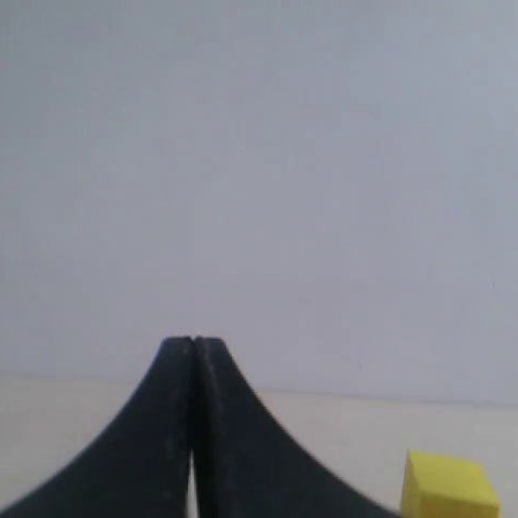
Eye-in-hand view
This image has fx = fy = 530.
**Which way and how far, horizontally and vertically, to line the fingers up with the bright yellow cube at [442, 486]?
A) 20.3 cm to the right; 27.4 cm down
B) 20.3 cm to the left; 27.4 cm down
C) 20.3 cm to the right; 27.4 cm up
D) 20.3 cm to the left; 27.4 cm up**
A

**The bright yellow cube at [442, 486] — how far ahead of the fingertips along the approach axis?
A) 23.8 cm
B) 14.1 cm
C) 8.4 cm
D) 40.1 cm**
A

